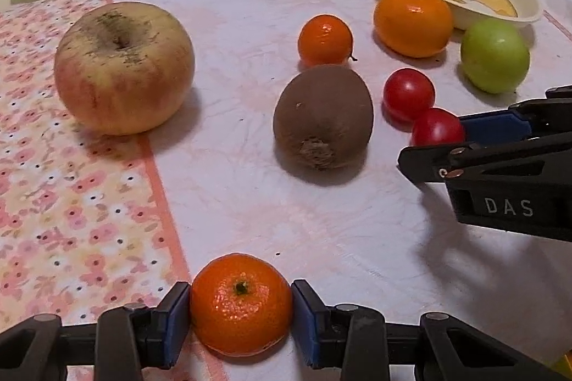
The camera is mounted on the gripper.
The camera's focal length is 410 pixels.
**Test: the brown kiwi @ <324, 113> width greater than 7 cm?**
no

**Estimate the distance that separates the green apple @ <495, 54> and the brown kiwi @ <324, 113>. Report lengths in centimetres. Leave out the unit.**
14

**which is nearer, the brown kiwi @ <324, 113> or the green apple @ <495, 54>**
brown kiwi

